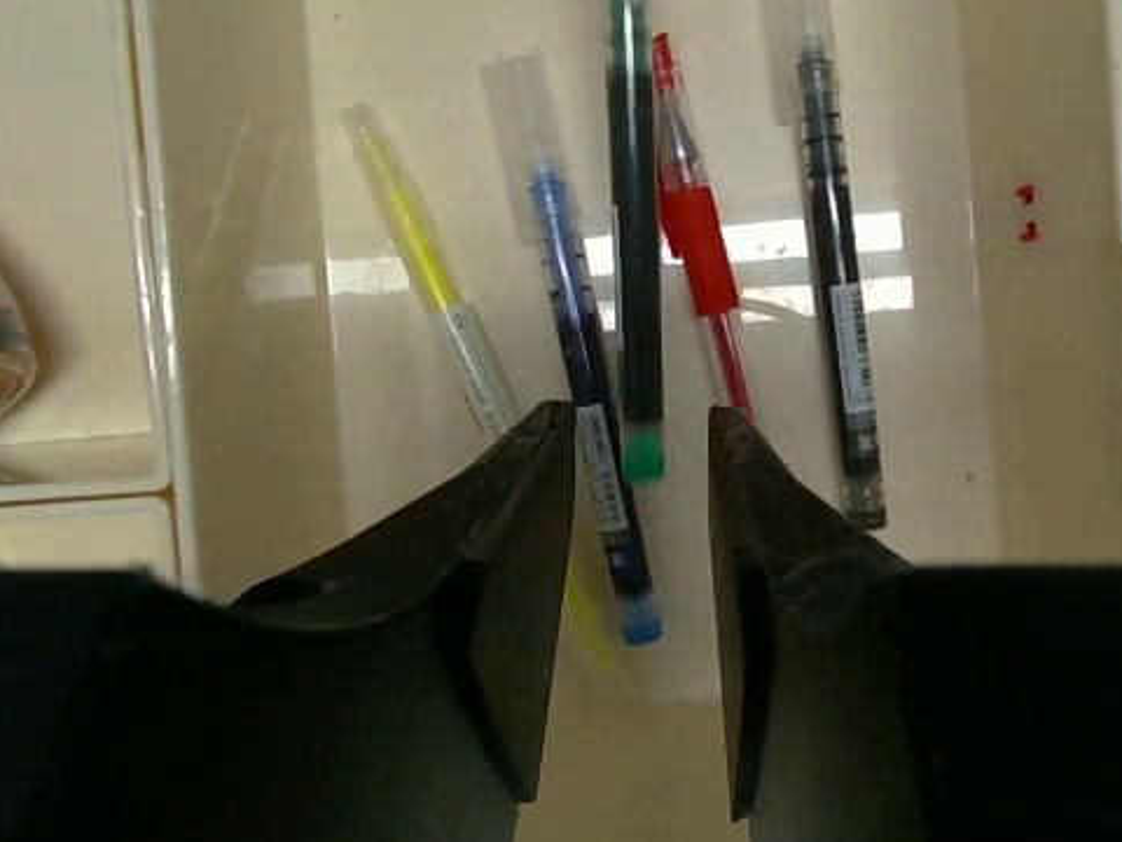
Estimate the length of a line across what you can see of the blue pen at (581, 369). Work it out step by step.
Physical size ≈ 14.3 cm
Endpoints: (510, 59), (644, 643)
Apparent size = √((644 − 510)² + (643 − 59)²) = 599 px
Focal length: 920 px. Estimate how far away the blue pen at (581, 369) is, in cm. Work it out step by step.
Distance from the camera = focal length × physical size ÷ apparent size = 920 × 14.3 ÷ 599 = 22.0 cm
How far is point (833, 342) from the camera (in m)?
0.216
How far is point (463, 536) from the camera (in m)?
0.090
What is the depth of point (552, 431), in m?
0.127
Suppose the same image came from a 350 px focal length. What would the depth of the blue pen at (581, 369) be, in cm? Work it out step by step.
Distance from the camera = focal length × physical size ÷ apparent size = 350 × 14.3 ÷ 599 = 8.4 cm
